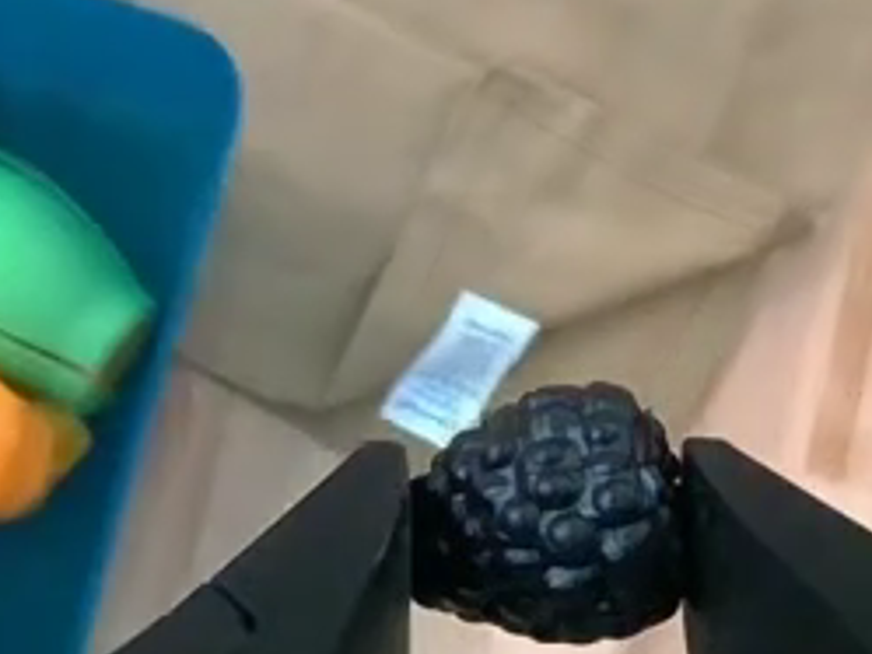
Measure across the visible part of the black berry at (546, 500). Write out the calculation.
Actual span ≈ 2.3 cm
Edges: (541, 388), (553, 640)
Apparent span = √((553 - 541)² + (640 - 388)²) = 252 px
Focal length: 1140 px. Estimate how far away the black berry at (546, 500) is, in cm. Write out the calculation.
Distance = focal length × actual span / apparent span = 1140 × 2.3 / 252 = 10.4 cm
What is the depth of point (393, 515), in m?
0.088
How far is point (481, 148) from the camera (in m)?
0.330
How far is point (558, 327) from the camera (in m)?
0.327
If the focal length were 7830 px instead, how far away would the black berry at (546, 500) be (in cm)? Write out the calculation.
Distance = focal length × actual span / apparent span = 7830 × 2.3 / 252 = 71.5 cm
